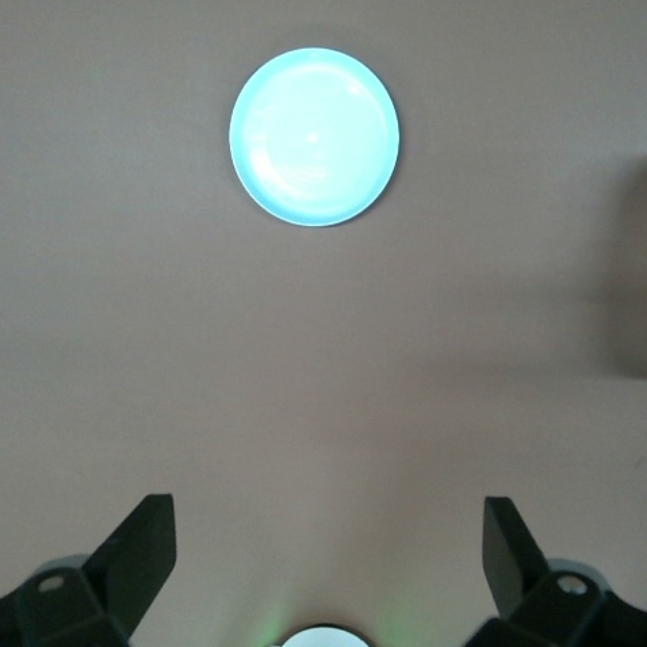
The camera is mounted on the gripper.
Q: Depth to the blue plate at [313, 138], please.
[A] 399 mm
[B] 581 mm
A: B
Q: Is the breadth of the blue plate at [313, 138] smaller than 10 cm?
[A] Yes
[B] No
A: B
